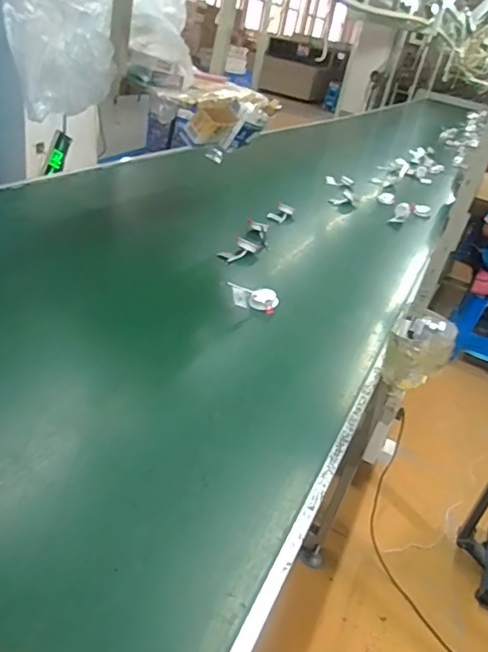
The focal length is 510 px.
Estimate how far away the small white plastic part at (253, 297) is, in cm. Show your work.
Opposite edges: (227, 285), (278, 299)
Real span ≈ 13.3 cm
Apparent span = sqrt((278 - 227)^2 + (299 - 285)^2) = 53 px
Distance from the camera = focal length * real span / apparent span = 510 * 13.3 / 53 = 128.0 cm
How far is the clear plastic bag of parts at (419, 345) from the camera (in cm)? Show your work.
Opposite edges: (427, 310), (404, 391)
Real span ≈ 18.4 cm
Apparent span = sqrt((427 - 404)^2 + (391 - 310)^2) = 84 px
Distance from the camera = focal length * real span / apparent span = 510 * 18.4 / 84 = 111.7 cm
